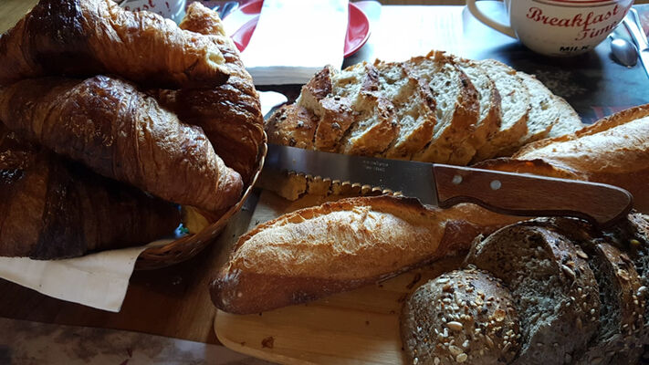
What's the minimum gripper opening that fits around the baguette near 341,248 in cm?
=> 6cm
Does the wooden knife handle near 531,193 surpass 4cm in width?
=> No
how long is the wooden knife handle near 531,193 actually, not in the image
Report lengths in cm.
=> 12cm
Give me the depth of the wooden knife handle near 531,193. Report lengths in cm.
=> 40cm
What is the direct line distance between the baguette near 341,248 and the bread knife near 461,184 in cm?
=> 9cm
